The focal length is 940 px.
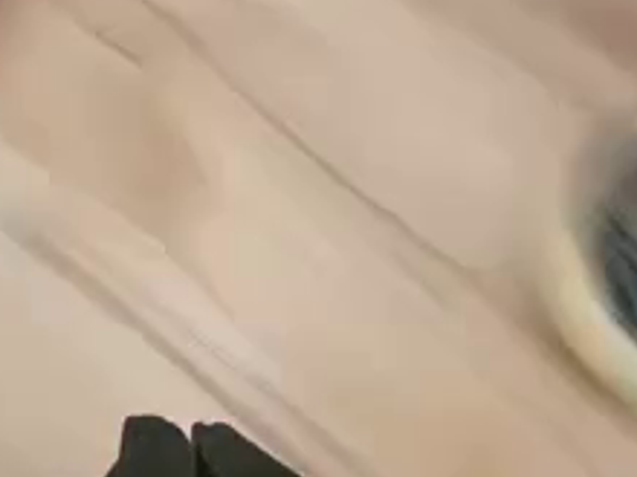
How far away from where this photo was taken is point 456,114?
286 mm

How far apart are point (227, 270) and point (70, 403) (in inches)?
2.25

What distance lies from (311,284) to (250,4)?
89 mm

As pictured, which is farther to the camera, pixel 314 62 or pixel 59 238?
pixel 314 62

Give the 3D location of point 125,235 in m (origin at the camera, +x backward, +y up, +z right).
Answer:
(-0.264, 0.001, -0.055)

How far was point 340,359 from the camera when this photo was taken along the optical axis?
26.1cm

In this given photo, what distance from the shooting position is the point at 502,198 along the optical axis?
0.918ft

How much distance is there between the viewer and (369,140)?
0.281 metres

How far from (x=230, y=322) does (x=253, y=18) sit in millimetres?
94

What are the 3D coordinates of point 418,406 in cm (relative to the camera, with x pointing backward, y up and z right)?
(-25.9, -4.5, 2.5)

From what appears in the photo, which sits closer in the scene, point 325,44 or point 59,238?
point 59,238

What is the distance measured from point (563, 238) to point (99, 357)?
0.403 feet

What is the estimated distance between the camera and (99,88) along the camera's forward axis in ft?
0.909

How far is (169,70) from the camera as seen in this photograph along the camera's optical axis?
0.281 metres

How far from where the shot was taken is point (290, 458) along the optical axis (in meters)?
0.251

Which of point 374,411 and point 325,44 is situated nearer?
point 374,411

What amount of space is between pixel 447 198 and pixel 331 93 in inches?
1.76

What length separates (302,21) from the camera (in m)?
0.290

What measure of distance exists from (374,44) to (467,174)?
0.047 m

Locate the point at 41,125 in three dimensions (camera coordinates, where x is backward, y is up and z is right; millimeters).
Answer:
(-271, 34, -82)

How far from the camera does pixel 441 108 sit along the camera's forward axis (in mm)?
286
